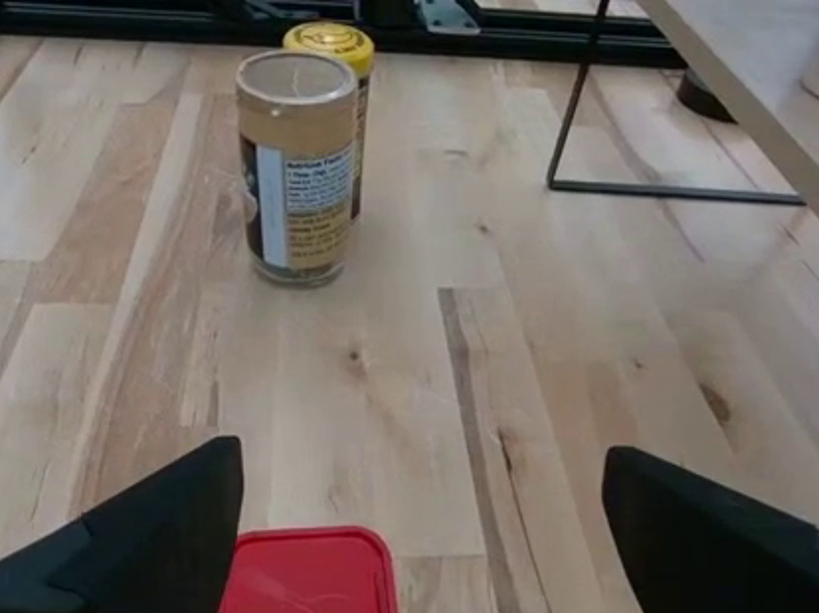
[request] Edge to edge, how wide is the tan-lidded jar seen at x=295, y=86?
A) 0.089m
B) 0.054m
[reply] B) 0.054m
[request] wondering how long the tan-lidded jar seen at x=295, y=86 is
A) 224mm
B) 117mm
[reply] B) 117mm
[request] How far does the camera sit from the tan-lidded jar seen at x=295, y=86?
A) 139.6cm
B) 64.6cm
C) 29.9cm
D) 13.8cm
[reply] C) 29.9cm
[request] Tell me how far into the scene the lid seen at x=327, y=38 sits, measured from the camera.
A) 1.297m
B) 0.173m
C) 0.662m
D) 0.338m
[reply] D) 0.338m
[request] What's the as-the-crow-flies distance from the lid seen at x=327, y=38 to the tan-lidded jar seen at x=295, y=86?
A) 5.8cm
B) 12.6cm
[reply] A) 5.8cm
